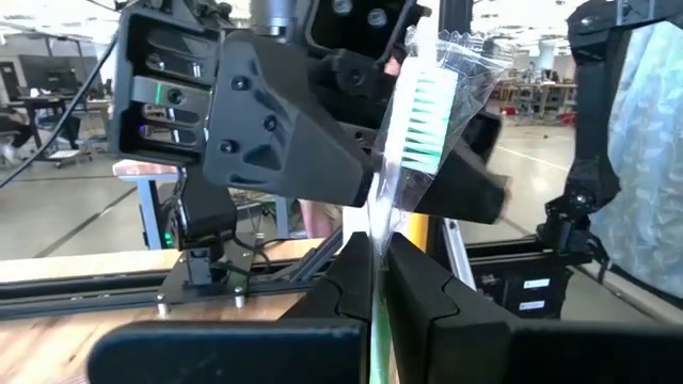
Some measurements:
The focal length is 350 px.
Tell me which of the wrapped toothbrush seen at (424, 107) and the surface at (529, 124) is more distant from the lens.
The surface at (529, 124).
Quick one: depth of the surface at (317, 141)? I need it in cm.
About 10 cm.
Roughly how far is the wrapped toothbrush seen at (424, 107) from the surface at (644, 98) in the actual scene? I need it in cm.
About 232 cm.
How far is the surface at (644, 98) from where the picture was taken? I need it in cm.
About 177 cm.
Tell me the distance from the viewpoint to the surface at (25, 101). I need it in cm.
About 400 cm.
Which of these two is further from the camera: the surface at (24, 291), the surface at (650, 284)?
The surface at (650, 284).
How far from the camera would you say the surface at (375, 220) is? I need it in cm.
About 10 cm.
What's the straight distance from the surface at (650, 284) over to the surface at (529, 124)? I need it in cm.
About 403 cm.
